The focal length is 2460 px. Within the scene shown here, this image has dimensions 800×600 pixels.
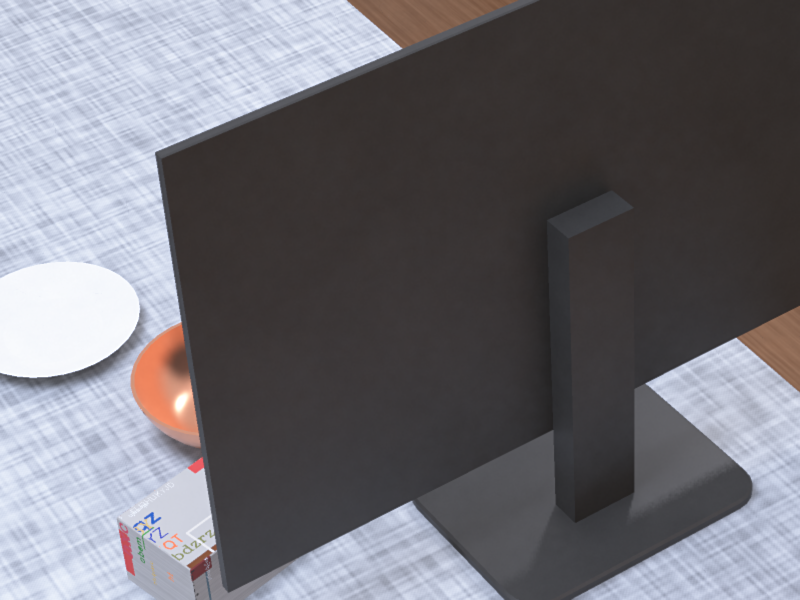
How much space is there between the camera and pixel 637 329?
1792 millimetres

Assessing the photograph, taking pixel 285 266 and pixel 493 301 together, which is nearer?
pixel 285 266

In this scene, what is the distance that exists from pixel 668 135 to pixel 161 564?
0.47 metres

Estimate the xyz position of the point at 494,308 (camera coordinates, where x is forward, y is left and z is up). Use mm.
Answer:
(1692, -65, -6)

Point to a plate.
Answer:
(63, 318)

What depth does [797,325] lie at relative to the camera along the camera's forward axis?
3.17 metres

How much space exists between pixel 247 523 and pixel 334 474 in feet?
0.23

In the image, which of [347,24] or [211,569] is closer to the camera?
[211,569]

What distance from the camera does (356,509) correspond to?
5.649 feet

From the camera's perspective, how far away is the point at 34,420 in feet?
6.46

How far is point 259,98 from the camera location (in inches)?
90.31

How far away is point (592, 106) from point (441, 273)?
150mm

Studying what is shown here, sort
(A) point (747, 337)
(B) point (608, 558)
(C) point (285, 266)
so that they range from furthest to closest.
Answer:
(A) point (747, 337), (B) point (608, 558), (C) point (285, 266)

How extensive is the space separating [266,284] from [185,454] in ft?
1.31

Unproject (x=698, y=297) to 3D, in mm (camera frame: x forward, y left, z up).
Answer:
(1812, -220, 2)

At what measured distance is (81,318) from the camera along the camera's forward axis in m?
2.06

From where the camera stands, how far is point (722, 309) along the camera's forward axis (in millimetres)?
1836

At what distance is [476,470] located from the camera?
1.88 meters
